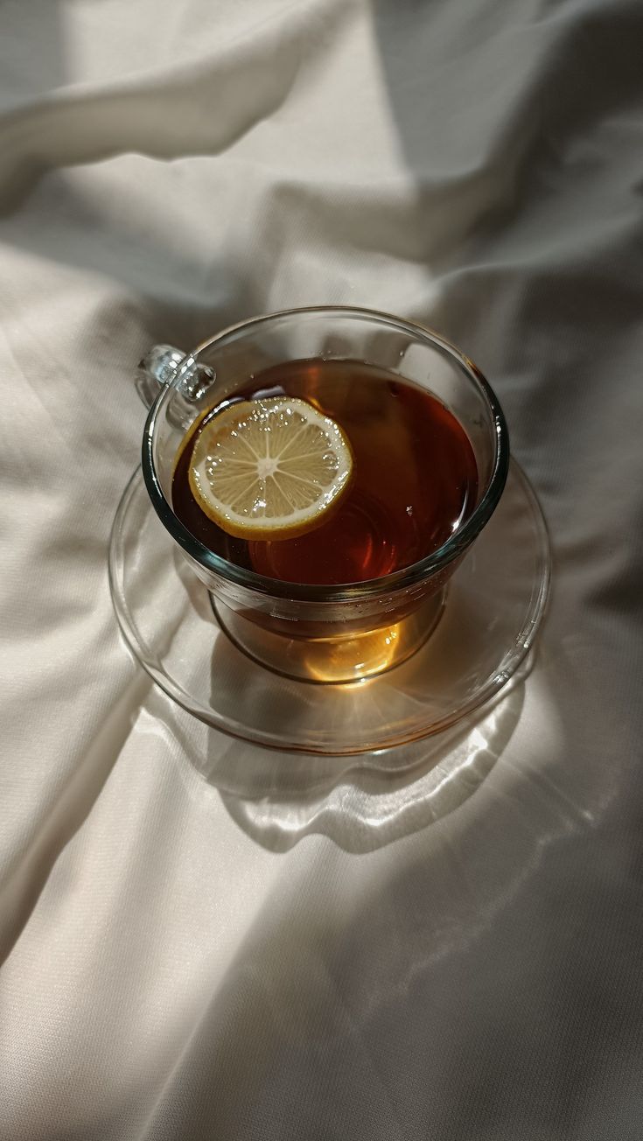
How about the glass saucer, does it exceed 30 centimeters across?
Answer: nope
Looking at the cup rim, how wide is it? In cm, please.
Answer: approx. 9.6 centimeters
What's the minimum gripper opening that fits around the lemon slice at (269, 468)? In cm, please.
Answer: approx. 4.9 centimeters
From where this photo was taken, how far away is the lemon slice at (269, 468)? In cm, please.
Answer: approx. 40.8 centimeters
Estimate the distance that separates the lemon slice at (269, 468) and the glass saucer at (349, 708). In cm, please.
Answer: approx. 7.5 centimeters
